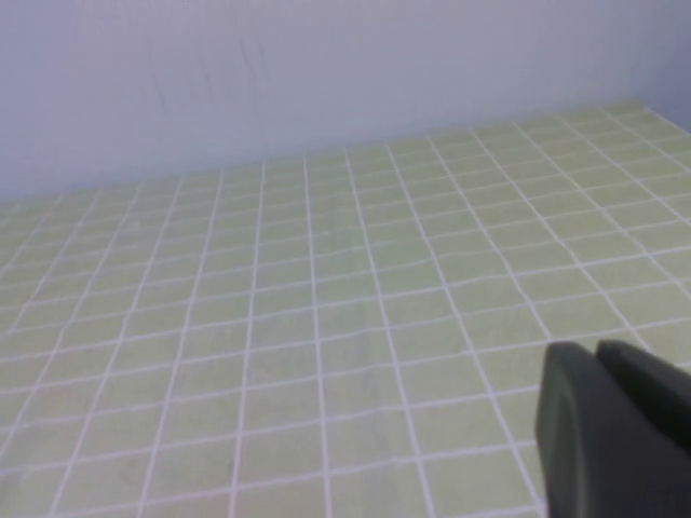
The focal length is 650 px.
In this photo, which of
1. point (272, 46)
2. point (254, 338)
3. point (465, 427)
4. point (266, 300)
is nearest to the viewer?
point (465, 427)

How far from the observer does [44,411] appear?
1.430ft

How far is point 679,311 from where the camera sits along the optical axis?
0.422 m

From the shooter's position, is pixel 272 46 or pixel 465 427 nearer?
pixel 465 427

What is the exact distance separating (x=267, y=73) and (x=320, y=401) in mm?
439

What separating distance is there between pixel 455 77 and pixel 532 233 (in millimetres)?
276

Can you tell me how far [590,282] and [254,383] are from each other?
245mm

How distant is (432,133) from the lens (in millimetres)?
774

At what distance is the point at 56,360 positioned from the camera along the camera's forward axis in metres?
0.488

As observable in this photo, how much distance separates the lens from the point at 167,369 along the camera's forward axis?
1.496ft

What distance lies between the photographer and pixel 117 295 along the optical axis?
56.3cm

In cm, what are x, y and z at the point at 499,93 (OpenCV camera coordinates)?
(17.8, -20.6, 75.3)

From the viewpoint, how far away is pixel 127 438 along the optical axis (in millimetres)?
400

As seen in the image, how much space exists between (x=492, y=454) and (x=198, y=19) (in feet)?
1.770

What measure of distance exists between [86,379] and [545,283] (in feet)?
1.088

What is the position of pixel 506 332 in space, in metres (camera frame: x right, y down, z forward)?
(0.107, 0.039, 0.431)

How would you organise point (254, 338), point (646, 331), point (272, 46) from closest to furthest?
point (646, 331) < point (254, 338) < point (272, 46)

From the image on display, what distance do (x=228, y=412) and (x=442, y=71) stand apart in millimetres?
486

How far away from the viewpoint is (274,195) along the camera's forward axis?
2.301 feet

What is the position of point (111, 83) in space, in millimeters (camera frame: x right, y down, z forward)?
(-249, -204, 711)

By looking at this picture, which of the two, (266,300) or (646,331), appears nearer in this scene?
(646,331)

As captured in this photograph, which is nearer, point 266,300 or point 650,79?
point 266,300

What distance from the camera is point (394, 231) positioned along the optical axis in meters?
0.583
